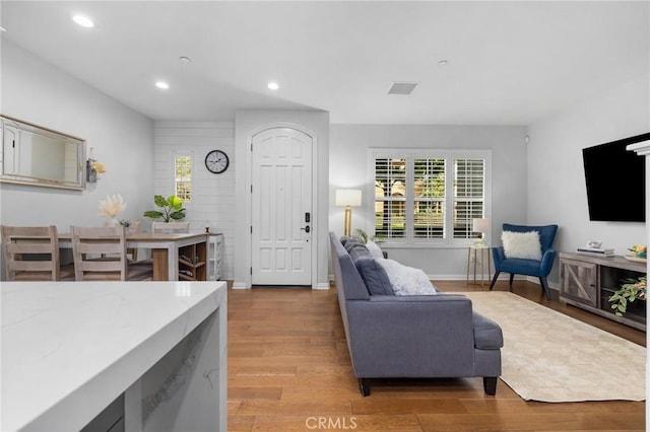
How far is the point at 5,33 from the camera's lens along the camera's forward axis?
2891mm

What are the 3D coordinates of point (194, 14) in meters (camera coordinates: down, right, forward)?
(-1.58, -1.02, 2.56)

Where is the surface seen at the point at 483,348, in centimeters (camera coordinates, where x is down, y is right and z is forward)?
(83, 99, 203)

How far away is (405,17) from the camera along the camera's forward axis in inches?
102

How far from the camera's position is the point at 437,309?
2.03 meters

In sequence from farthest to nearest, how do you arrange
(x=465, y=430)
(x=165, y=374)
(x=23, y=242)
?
1. (x=23, y=242)
2. (x=465, y=430)
3. (x=165, y=374)

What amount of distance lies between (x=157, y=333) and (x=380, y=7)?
268 cm

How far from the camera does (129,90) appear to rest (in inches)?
166

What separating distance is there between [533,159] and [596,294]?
260 cm

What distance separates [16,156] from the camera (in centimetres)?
301

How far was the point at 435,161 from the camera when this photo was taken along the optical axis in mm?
5672

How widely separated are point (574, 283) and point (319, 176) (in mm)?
3551

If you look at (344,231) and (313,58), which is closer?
(313,58)

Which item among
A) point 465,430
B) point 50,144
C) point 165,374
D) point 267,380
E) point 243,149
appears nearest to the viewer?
point 165,374

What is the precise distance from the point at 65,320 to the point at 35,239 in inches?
116

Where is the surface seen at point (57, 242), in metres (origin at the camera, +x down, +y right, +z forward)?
(0.22, -2.20, 2.68)

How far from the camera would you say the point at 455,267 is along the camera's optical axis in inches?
223

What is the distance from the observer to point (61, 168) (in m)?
3.56

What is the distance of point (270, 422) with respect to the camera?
1799 millimetres

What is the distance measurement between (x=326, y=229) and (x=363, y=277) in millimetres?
2730

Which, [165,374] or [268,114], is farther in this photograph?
[268,114]

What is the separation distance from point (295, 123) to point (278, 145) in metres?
0.42

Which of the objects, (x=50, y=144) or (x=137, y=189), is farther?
(x=137, y=189)
